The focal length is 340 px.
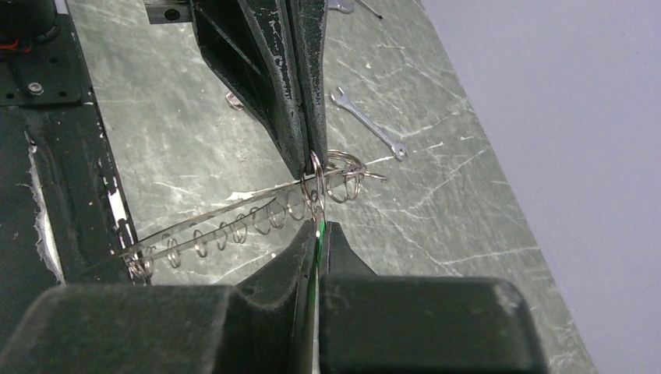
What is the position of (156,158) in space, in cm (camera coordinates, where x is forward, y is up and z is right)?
(38.4, 3.1, -20.6)

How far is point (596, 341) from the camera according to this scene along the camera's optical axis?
68.0 centimetres

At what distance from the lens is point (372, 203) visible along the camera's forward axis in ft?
1.722

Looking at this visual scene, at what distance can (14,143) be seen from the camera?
318 mm

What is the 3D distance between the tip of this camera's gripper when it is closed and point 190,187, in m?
0.295

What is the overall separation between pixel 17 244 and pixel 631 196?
2.789ft

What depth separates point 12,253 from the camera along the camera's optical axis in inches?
11.52

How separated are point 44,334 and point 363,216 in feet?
1.587

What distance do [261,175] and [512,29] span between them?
594 mm

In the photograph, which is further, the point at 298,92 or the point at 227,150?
the point at 227,150

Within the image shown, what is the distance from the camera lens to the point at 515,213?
721mm

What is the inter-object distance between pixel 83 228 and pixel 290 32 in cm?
32.8

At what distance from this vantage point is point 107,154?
35.9 centimetres

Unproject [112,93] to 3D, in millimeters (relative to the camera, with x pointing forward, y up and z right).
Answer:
(383, 106, -256)

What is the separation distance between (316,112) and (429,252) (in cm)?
47.9

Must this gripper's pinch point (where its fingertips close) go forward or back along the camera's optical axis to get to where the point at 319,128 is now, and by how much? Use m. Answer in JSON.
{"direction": "back", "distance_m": 0.024}

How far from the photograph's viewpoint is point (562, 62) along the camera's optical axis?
0.623 metres

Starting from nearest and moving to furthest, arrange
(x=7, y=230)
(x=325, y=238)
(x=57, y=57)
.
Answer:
(x=325, y=238) < (x=7, y=230) < (x=57, y=57)

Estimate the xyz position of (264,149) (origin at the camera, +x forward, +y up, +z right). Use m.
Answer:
(0.459, 0.048, -0.098)

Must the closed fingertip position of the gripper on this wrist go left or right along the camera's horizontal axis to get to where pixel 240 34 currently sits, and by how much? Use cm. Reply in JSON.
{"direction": "left", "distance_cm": 3.3}

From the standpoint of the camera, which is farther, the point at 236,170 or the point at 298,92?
the point at 236,170

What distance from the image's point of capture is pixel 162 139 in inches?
15.52

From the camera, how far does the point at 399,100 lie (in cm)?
64.3

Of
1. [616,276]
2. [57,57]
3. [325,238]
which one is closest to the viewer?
[325,238]

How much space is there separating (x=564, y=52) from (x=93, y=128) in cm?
75.1

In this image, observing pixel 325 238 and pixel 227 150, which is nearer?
pixel 325 238

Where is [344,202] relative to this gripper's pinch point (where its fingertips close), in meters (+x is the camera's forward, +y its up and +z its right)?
(0.349, -0.007, 0.017)
